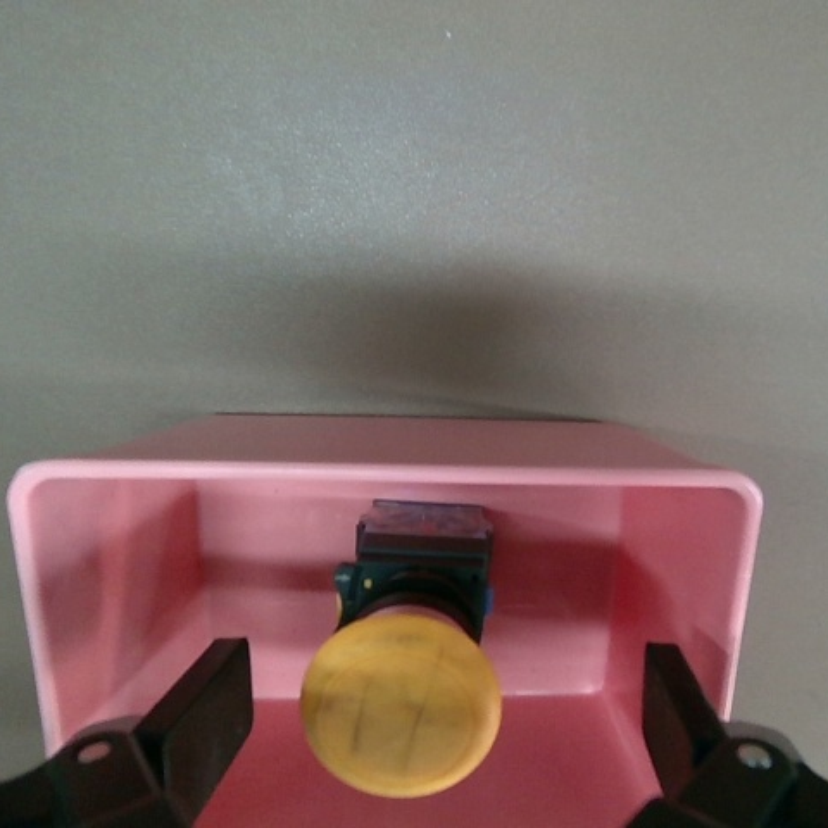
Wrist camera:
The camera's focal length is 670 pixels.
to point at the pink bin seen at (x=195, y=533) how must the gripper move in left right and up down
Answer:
77 mm to the left and 22 mm up, roughly.
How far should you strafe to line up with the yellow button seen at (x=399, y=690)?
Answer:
8 mm to the left to line up with the yellow button seen at (x=399, y=690).
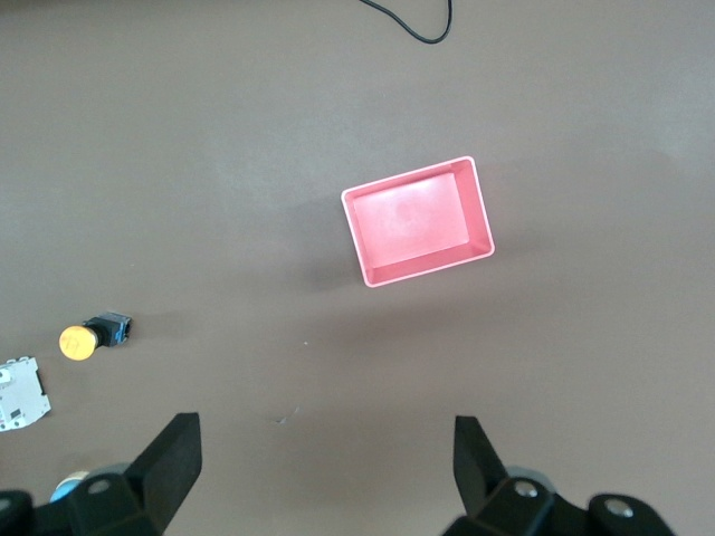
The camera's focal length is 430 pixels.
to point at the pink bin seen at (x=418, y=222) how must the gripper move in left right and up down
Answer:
85 mm to the right and 74 mm up, roughly.
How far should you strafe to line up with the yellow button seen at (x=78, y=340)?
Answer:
296 mm to the left to line up with the yellow button seen at (x=78, y=340).
